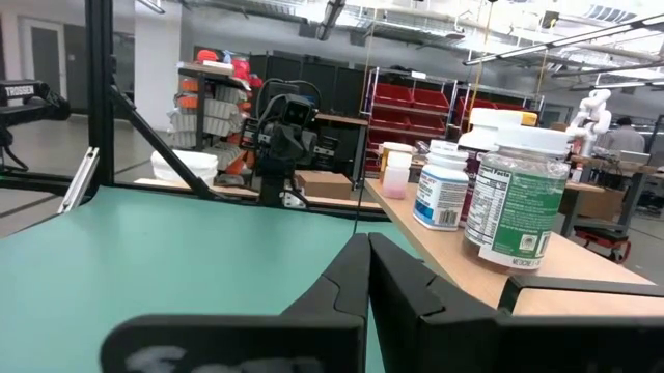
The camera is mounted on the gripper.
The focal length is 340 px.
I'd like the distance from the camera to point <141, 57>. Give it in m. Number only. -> 4.56
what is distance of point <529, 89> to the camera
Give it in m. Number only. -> 4.95
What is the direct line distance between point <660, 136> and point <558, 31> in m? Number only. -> 1.98
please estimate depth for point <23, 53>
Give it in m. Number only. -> 4.05
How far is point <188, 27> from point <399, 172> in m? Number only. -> 5.17
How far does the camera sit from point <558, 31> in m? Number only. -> 4.32
